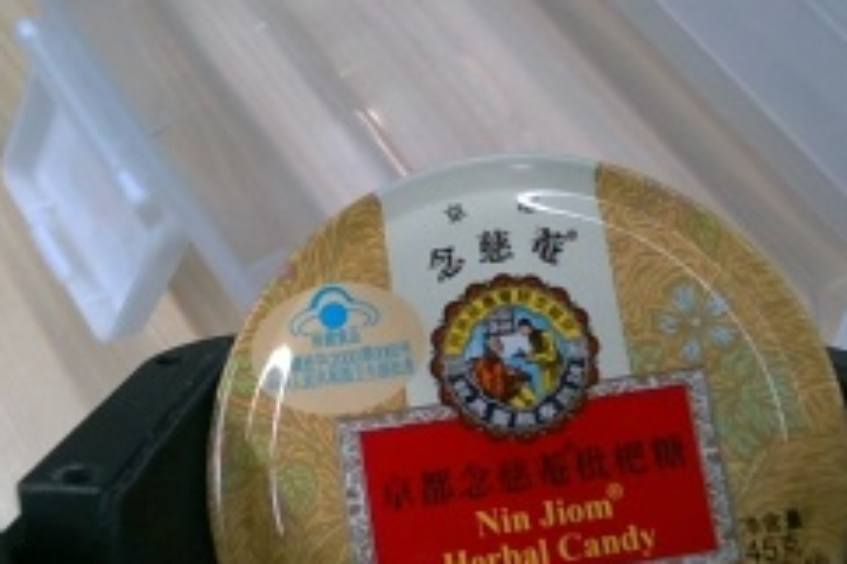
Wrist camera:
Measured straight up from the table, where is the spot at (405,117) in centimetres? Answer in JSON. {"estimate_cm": 0.0}
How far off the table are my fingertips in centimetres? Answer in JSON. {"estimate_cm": 14.7}
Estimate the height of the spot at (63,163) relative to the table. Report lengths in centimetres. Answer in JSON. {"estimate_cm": 6.3}
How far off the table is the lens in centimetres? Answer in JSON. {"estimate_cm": 25.4}
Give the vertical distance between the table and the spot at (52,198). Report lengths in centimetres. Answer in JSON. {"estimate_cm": 5.4}
